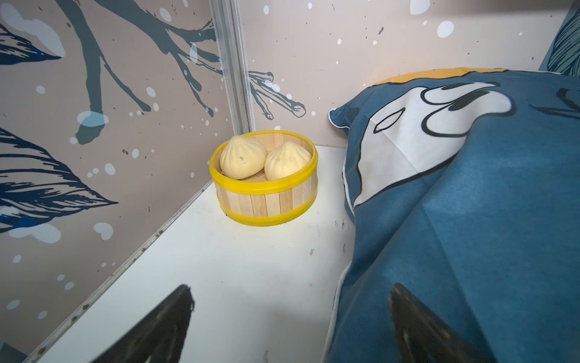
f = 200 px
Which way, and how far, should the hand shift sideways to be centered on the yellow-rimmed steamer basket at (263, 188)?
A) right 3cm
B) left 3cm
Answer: B
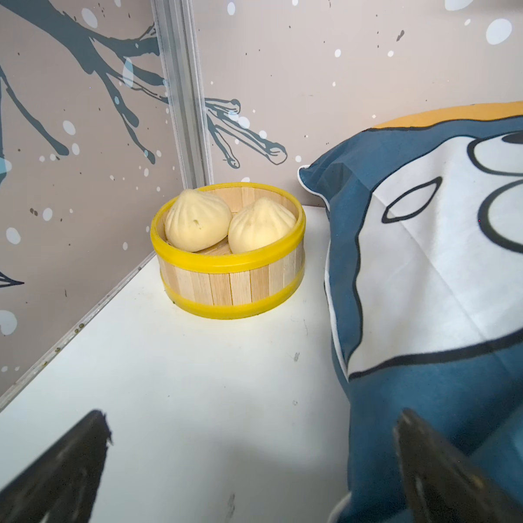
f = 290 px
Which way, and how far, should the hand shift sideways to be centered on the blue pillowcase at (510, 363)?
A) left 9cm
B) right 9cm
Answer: B
